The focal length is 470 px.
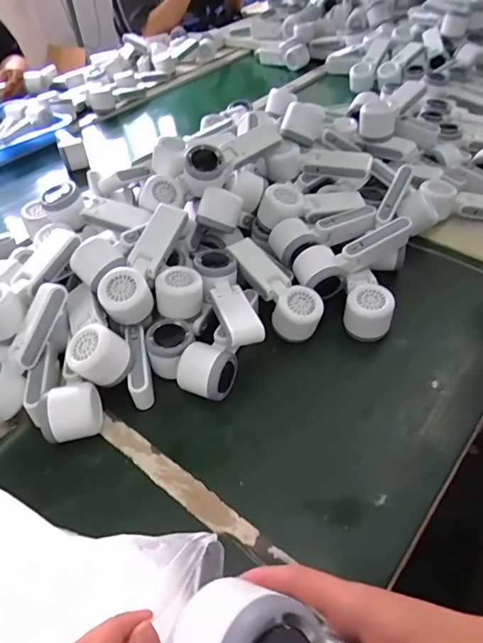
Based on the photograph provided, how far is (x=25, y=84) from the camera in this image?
53.32 inches

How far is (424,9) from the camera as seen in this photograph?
3.868ft

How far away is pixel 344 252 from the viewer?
2.012 feet

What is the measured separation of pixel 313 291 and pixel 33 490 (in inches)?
15.35

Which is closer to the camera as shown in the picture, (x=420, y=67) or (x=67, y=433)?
(x=67, y=433)

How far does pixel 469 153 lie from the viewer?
2.766 feet

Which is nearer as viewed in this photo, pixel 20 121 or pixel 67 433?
pixel 67 433

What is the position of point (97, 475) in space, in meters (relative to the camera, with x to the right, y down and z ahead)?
(-0.153, 0.163, 0.495)

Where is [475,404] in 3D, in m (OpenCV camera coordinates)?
(0.264, 0.093, 0.524)

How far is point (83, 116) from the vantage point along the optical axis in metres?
1.241

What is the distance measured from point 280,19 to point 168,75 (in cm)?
40.6

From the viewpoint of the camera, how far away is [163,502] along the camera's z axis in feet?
1.534

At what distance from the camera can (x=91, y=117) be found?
1.225m

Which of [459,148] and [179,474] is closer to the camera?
[179,474]

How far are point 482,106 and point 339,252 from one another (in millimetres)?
680

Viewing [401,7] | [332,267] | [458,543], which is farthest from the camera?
[401,7]

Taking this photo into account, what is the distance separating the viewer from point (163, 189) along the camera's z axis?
66.7 cm

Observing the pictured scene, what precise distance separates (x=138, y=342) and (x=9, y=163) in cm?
75.1

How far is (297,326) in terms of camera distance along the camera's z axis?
22.90 inches

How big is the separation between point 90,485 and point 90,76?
128.0cm

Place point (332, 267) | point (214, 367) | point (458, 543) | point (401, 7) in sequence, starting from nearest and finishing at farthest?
1. point (214, 367)
2. point (332, 267)
3. point (458, 543)
4. point (401, 7)

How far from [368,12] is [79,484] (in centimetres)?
141.7

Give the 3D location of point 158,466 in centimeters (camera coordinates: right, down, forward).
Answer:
(-8.9, 15.5, 49.5)
